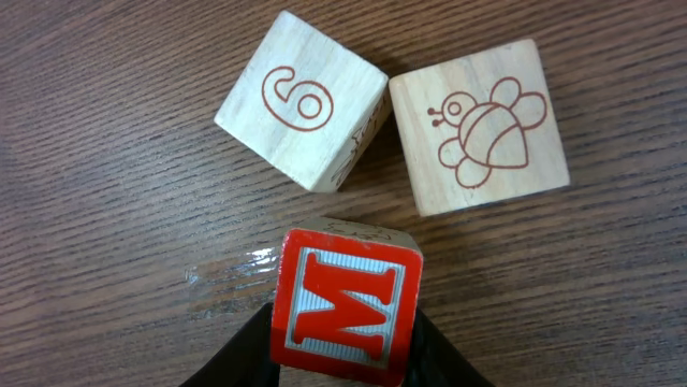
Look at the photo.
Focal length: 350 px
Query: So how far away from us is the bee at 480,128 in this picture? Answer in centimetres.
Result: Approximately 7.0 centimetres.
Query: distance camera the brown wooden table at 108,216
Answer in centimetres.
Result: About 12.2 centimetres.
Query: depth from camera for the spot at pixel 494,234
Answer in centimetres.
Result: Approximately 9.8 centimetres.
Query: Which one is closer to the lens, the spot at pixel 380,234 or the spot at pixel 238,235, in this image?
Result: The spot at pixel 380,234 is nearer the lens.
